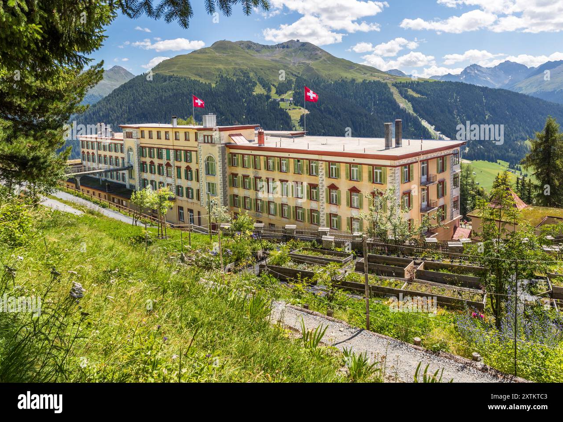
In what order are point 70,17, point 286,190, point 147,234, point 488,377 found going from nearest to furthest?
1. point 70,17
2. point 488,377
3. point 147,234
4. point 286,190

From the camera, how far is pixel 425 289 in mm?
22326

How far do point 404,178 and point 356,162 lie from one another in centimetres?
465

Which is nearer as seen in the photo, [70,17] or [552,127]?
[70,17]

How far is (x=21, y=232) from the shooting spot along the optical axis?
9647 mm

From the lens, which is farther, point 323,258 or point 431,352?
point 323,258

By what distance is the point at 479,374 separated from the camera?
1089cm

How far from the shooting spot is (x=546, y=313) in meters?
16.0

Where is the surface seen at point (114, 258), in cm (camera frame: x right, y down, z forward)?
(-401, 115, 1054)

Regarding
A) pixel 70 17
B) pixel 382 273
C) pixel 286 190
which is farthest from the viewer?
pixel 286 190

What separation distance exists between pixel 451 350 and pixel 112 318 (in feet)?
35.8

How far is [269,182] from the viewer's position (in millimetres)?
49128

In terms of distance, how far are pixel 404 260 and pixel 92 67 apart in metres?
20.6

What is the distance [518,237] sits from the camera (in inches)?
611

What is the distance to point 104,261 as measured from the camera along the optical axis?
9963mm

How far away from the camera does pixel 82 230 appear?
589 inches

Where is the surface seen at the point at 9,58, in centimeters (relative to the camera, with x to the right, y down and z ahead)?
(-370, -207, 597)

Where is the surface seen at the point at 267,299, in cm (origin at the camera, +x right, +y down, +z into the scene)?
(-35, 220, 1092)

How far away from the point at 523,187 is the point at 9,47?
70108 millimetres

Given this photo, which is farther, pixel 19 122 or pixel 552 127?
pixel 552 127

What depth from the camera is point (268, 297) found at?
1126cm

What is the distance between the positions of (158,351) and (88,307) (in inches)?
70.3

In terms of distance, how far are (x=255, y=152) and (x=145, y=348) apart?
45737 mm
